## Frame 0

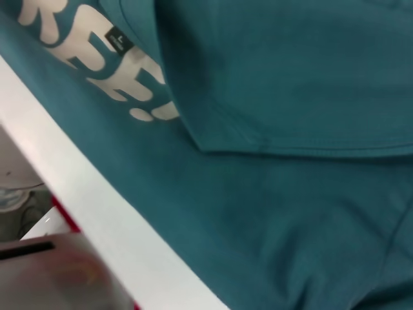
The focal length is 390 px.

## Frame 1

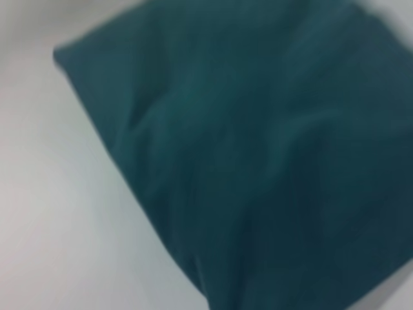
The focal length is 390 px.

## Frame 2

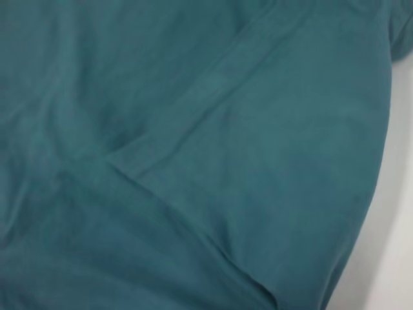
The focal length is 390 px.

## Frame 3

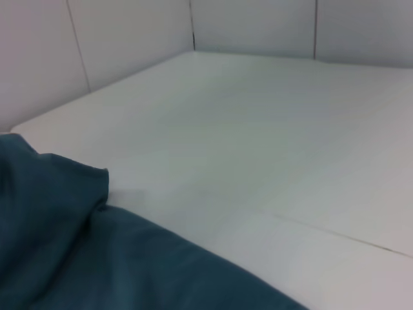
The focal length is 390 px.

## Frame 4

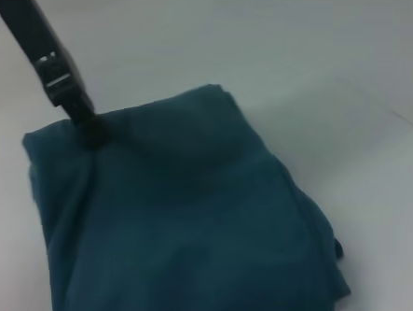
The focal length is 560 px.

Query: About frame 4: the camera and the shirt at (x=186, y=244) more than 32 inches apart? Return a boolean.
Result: False
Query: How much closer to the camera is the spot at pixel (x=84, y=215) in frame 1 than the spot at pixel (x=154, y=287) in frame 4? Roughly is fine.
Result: 4 inches
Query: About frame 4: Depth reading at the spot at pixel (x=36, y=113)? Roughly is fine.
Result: 23 inches
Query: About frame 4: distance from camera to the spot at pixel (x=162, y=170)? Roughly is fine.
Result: 19 inches
